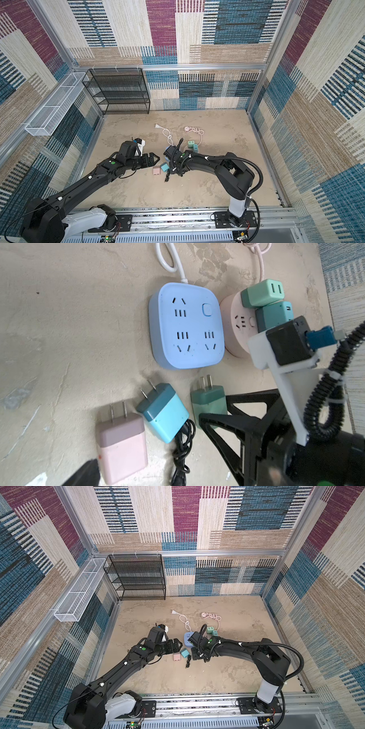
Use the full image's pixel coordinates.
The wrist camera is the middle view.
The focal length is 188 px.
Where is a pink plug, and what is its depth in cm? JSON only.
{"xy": [122, 446], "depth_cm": 16.9}
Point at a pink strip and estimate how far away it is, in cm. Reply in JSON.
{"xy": [237, 330], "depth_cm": 27.7}
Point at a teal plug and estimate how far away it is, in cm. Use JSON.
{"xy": [163, 412], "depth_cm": 19.5}
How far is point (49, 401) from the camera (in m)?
0.17
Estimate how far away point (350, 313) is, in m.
0.58
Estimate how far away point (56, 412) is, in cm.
16.8
